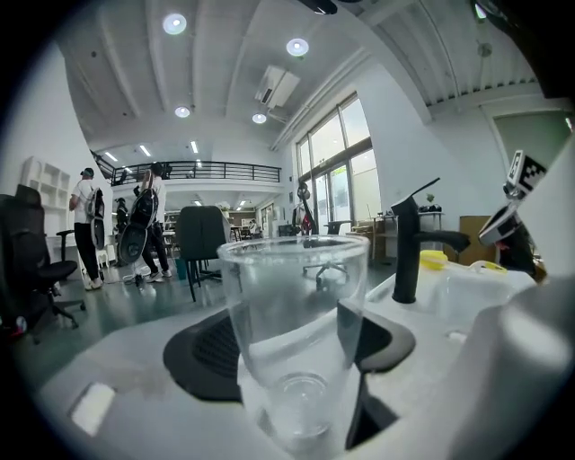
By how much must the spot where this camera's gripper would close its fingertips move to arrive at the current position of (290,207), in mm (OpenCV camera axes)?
(-81, -1186, 5527)

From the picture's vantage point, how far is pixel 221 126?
4.604 metres

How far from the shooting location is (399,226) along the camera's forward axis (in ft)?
0.634

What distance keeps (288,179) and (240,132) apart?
10.373 ft

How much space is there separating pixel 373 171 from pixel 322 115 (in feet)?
9.078

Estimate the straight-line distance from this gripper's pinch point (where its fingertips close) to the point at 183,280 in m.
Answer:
2.036

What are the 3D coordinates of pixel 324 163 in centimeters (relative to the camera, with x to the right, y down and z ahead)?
(102.3, -227.5, 393.4)

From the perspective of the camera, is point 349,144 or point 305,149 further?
point 305,149

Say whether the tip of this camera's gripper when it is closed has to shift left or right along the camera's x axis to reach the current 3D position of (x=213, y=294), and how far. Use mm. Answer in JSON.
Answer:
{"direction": "left", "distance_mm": 785}

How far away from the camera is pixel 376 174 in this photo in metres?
2.635

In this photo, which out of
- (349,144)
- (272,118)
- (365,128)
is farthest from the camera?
(272,118)

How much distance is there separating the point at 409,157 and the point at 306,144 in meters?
4.003

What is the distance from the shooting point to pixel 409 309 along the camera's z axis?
16.6 centimetres

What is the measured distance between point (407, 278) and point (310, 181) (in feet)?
16.605

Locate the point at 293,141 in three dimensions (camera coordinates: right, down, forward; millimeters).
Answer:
(39, -3918, 5022)

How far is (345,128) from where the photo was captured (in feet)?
10.286

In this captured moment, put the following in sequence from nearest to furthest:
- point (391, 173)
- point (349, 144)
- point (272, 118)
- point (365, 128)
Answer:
1. point (391, 173)
2. point (365, 128)
3. point (349, 144)
4. point (272, 118)

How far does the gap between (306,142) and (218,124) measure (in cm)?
397.1

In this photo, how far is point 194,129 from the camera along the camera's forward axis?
13.653ft

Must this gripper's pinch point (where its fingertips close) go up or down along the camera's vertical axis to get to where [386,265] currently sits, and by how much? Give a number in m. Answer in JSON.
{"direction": "down", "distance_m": 0.413}

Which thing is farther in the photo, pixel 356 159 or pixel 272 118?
pixel 272 118

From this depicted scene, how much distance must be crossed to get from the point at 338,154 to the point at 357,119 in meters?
1.106

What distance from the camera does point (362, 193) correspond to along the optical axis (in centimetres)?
306.7

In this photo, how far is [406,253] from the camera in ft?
0.605

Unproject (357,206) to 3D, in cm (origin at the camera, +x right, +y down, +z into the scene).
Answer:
(166.4, -73.9, 325.9)

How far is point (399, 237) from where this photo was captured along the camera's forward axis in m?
0.196

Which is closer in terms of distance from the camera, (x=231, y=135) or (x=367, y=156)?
(x=367, y=156)
